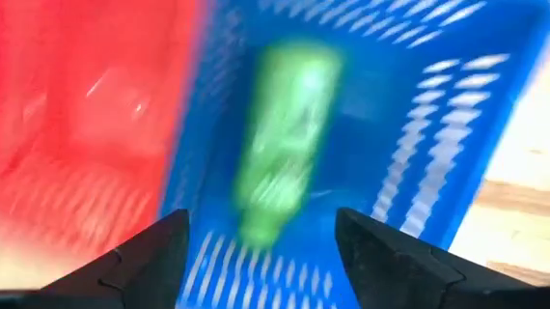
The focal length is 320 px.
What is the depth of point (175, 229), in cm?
8.9
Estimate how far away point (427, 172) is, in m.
0.148
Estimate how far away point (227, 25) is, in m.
0.158
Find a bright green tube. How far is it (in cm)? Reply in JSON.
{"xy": [285, 145], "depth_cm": 14.4}
